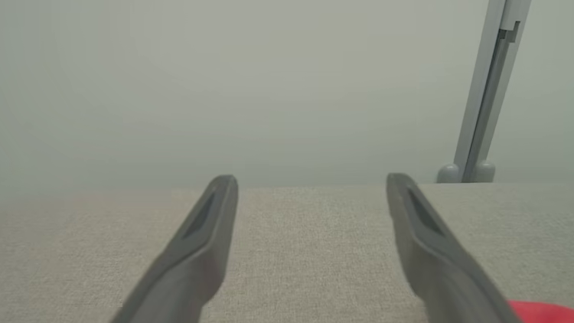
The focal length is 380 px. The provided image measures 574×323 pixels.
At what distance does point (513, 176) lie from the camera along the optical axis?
2.356 feet

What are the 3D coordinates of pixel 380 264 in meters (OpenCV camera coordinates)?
(0.072, 0.078, 0.282)

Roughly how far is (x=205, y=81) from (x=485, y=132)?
20.11 inches

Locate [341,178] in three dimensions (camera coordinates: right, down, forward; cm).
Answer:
(10.5, 3.2, 70.2)

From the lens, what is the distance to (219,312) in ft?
0.815

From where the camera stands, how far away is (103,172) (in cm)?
67.7

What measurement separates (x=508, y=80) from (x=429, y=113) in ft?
0.492

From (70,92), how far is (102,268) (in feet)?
1.371

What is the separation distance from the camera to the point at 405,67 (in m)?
0.606

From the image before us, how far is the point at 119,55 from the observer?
587 millimetres

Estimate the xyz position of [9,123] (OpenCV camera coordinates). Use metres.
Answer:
(-0.446, -0.062, 0.631)

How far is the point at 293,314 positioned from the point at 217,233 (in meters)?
0.179

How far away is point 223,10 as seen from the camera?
1.839ft

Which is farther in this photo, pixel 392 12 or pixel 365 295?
pixel 392 12

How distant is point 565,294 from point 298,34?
478mm

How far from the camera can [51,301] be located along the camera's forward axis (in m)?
0.268

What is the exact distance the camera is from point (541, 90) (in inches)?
24.90

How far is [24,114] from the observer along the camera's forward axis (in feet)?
2.050

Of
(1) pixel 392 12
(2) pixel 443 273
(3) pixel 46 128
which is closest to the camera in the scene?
(2) pixel 443 273

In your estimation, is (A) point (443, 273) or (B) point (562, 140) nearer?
(A) point (443, 273)

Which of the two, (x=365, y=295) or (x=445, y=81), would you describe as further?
(x=445, y=81)

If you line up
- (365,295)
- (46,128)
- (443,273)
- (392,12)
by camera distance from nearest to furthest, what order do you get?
(443,273) < (365,295) < (392,12) < (46,128)

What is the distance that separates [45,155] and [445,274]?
2.410 ft
